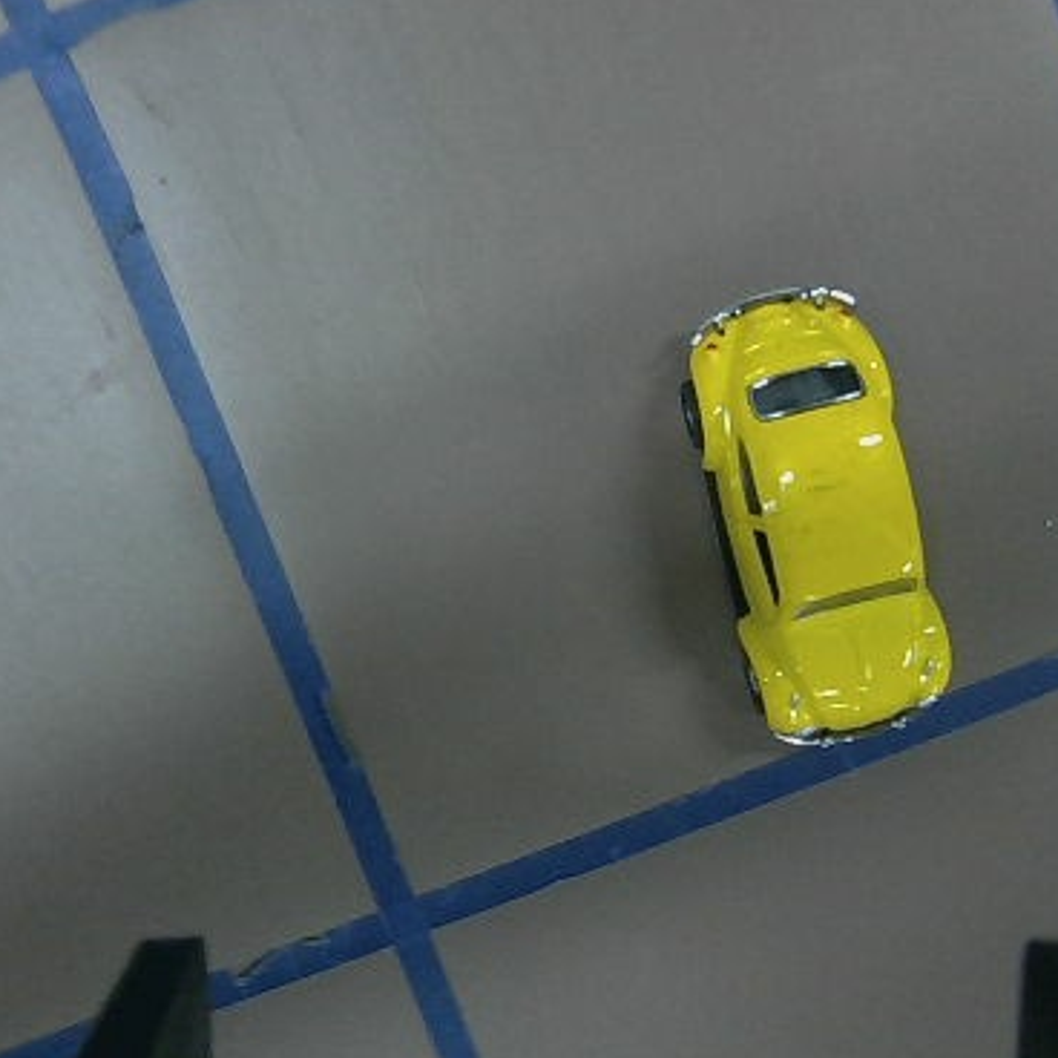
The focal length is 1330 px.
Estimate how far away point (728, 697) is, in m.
0.331
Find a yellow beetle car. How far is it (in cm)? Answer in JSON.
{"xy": [789, 392], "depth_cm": 29.4}
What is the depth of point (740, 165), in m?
0.313
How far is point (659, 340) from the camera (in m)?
0.318
